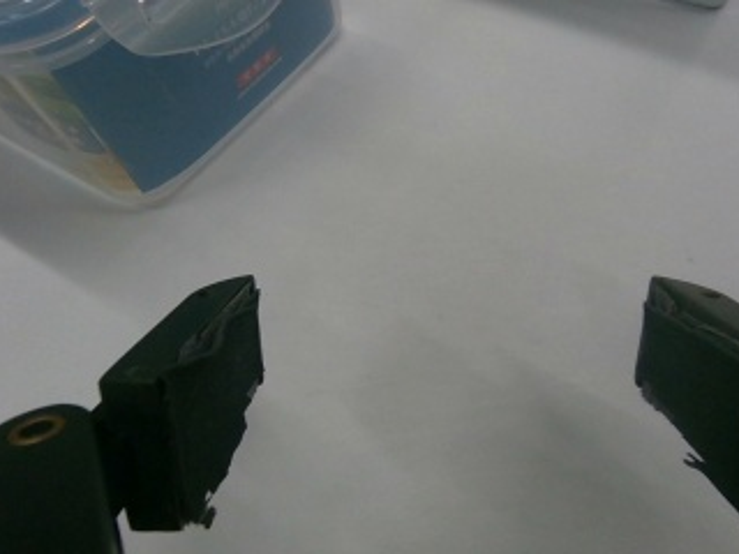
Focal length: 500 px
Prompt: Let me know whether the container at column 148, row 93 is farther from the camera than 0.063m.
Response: yes

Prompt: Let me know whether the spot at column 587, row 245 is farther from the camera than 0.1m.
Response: yes

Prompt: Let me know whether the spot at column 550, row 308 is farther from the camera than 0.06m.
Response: yes

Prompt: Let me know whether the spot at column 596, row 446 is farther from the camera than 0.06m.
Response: yes

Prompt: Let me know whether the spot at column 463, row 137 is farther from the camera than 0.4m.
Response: no

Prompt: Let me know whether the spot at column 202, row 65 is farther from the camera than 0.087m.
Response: yes

